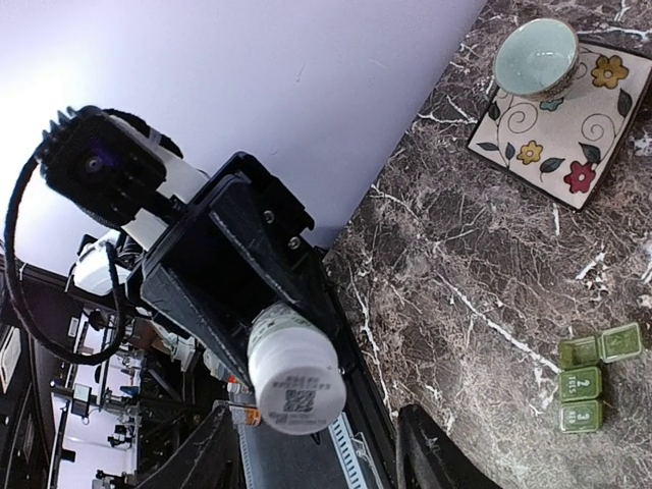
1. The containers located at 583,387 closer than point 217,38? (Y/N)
Y
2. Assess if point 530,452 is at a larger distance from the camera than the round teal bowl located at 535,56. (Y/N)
N
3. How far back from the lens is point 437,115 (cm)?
54.2
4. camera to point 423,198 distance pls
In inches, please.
20.5
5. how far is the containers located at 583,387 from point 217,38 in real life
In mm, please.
661
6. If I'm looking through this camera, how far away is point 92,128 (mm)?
104
